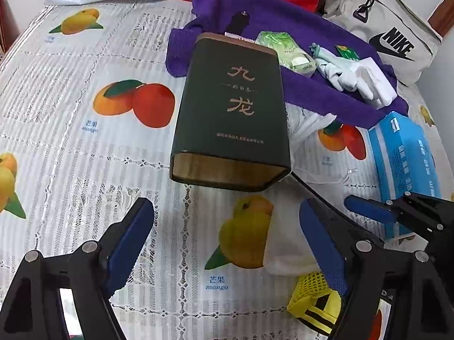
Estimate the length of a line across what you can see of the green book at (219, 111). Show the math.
True span: about 7.5 cm
Endpoints: (180, 105), (286, 122)
Apparent span = sqrt((286 - 180)^2 + (122 - 105)^2) = 107 px
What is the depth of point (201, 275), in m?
0.15
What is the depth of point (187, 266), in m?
0.15
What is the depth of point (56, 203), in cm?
13.9
